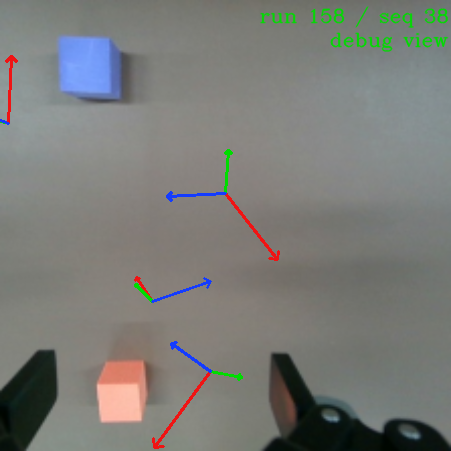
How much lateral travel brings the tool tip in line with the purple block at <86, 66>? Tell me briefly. 10.5 cm to the left to line up with the purple block at <86, 66>.
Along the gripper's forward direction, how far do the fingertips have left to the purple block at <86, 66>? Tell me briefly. 27.8 cm or so.
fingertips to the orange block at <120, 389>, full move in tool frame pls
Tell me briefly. 8.5 cm to the left, 21.1 cm down and 33.0 cm forward to get there.
